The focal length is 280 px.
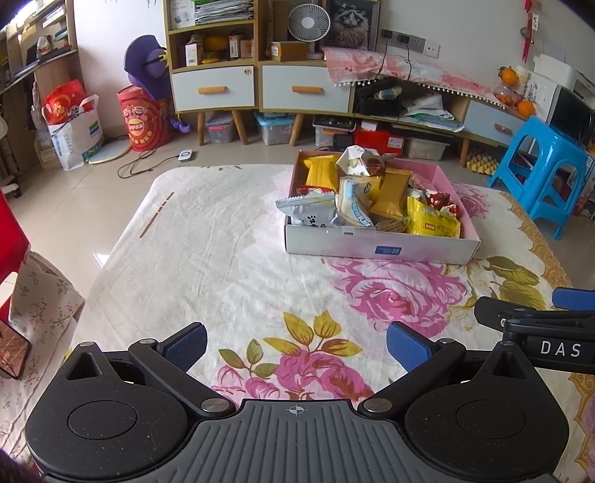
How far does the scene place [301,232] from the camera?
0.32m

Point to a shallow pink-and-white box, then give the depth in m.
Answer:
(379, 248), 0.325 m

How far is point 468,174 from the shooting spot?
1183 mm

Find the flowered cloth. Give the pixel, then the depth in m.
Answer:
(208, 253), 0.346 m

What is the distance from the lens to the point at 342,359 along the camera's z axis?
0.26 metres

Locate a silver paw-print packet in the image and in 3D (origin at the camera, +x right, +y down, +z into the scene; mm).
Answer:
[309,212], at (12, -49, 298)

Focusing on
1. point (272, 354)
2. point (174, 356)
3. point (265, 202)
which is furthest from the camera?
point (265, 202)

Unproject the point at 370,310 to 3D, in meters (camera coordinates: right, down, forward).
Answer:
(0.080, 0.059, 0.296)

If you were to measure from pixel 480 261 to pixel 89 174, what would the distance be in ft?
5.41

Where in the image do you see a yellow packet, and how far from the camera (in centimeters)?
[433, 223], 32.3 centimeters

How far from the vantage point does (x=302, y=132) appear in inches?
48.63

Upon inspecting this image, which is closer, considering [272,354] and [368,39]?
[272,354]

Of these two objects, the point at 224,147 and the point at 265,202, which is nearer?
the point at 265,202

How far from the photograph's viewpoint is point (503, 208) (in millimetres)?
450

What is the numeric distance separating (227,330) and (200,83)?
111.8cm

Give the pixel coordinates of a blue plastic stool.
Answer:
(547,164)

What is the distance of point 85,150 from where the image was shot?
1164mm

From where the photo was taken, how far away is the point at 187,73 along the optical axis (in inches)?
36.10

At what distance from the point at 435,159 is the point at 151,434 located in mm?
1491

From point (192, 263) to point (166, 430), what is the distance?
306 mm

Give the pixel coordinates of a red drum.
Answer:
(143, 119)

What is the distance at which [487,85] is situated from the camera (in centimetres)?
103.9

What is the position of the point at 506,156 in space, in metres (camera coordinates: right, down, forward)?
(1.015, -0.488, 1.004)
